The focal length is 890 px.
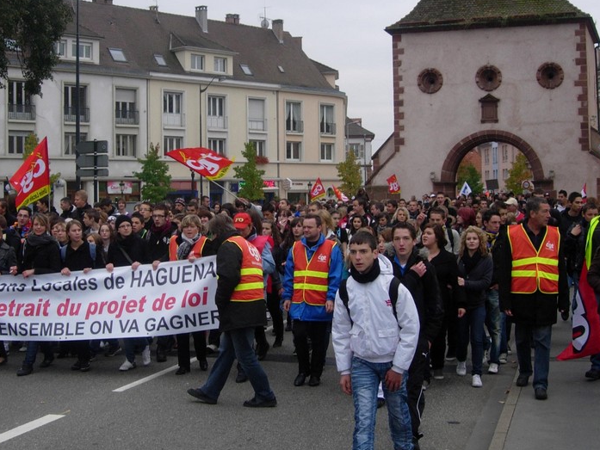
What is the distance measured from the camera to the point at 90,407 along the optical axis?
8537 millimetres

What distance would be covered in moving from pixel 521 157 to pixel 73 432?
2957 inches

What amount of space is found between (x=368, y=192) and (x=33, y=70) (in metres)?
21.2

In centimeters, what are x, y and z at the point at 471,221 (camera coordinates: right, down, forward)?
(330, -7, 1738)

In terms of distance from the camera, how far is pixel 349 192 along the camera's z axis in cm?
6903

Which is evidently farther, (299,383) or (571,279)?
(571,279)

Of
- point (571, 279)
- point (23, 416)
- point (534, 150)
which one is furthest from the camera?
point (534, 150)

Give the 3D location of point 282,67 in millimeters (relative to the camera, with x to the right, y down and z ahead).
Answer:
(-1389, -12705, 71296)

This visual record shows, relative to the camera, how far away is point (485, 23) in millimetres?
39422

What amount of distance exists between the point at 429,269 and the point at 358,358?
1.62m

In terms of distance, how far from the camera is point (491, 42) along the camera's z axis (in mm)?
39621

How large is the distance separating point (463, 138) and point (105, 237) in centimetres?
3065

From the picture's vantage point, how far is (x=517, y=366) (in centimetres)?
1076

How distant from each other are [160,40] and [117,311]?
181 ft

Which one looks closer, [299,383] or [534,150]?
[299,383]

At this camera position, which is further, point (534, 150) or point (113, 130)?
point (113, 130)

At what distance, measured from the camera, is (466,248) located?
33.1 feet

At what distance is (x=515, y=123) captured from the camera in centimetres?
3970

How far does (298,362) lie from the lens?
10.5m

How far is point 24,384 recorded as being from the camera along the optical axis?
975 cm

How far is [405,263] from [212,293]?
2967mm

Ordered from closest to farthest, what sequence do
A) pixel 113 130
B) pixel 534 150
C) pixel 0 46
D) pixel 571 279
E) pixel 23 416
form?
1. pixel 23 416
2. pixel 571 279
3. pixel 0 46
4. pixel 534 150
5. pixel 113 130

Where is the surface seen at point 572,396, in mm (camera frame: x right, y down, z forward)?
(2645, 1661, 8854)
